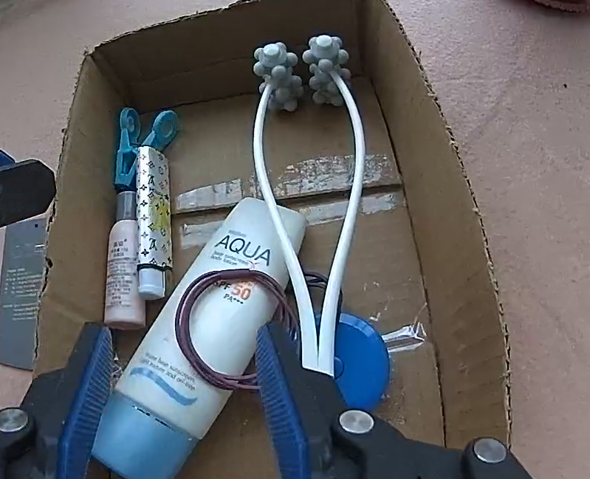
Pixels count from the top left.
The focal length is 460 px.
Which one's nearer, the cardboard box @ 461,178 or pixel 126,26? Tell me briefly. Should be the cardboard box @ 461,178.
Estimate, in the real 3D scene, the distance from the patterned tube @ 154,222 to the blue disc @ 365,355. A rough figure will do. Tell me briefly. About 12 cm, straight-line.
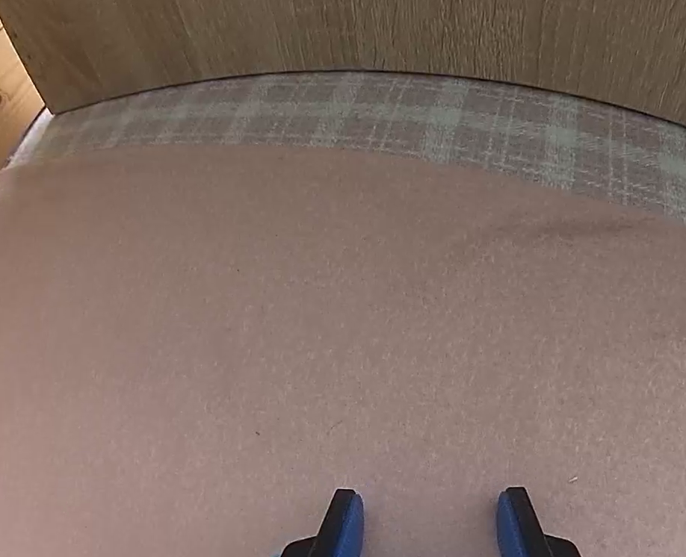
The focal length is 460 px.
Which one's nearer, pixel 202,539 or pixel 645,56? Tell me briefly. Should be pixel 202,539.
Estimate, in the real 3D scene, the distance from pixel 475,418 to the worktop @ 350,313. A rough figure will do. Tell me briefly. About 5 cm, straight-line.
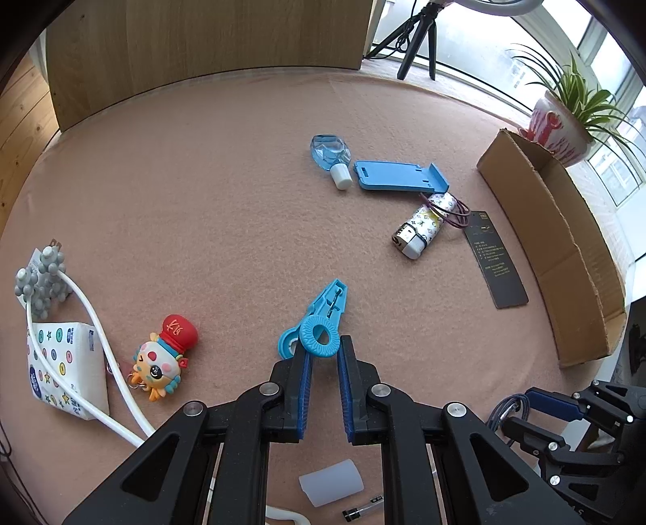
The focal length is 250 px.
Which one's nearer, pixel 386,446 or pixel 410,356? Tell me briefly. Should be pixel 386,446.
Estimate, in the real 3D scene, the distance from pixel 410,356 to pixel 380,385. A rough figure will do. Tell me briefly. About 7 cm, straight-line.
